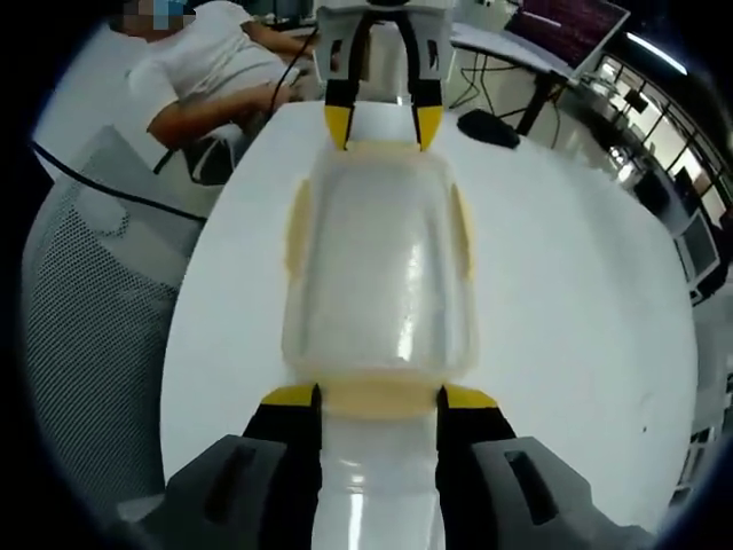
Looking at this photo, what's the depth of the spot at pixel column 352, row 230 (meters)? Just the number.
0.195
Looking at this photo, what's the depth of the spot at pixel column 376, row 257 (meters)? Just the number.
0.186
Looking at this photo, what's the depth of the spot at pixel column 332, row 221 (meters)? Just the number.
0.198
